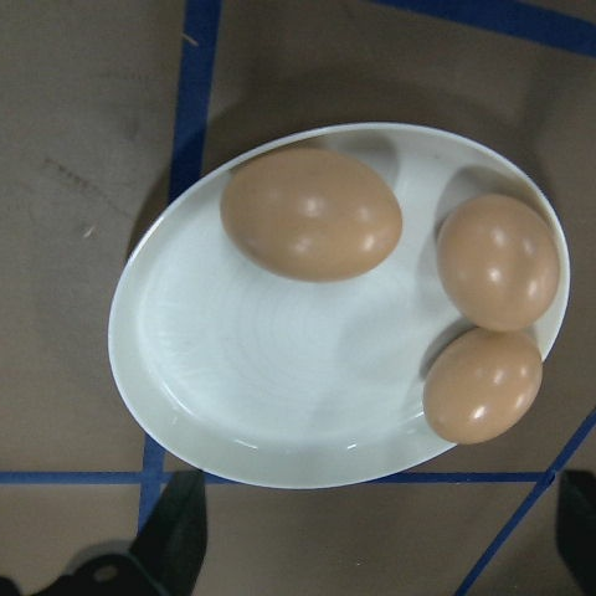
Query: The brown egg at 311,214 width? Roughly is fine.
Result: approximately 6 cm
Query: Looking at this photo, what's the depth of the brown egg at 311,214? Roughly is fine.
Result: approximately 17 cm
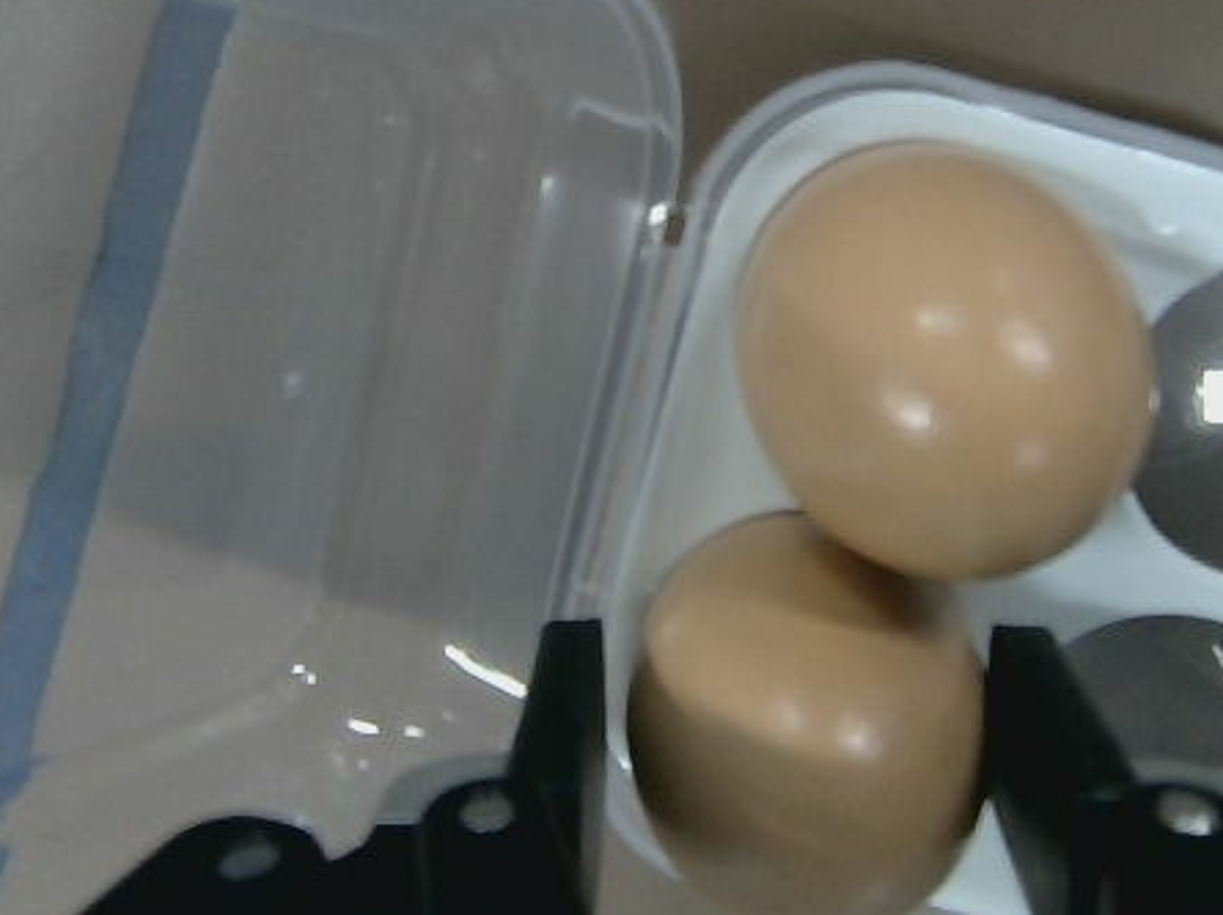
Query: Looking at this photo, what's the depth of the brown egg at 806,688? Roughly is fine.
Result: approximately 13 cm
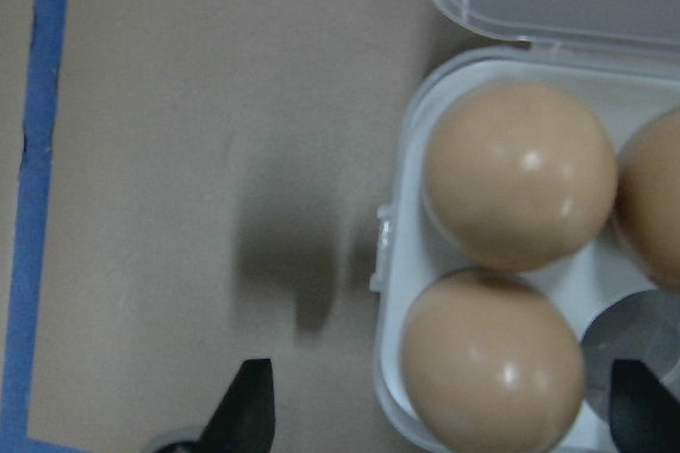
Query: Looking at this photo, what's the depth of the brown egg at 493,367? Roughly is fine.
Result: approximately 11 cm
